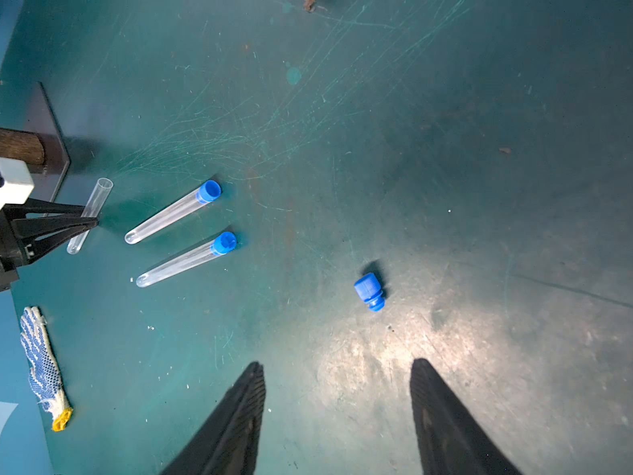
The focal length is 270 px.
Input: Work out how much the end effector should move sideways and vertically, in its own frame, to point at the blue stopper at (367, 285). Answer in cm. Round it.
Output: The gripper should go 2cm to the right and 2cm down.
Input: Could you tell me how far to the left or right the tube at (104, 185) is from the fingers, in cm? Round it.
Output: Around 29cm to the left.
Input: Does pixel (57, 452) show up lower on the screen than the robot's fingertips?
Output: Yes.
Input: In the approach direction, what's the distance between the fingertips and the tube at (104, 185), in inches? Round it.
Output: About 10in, forward only.
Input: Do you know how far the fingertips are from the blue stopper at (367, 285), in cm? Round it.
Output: It measures 8cm.
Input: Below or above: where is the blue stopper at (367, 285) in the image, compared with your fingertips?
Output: In the image, the blue stopper at (367, 285) is above the fingertips.
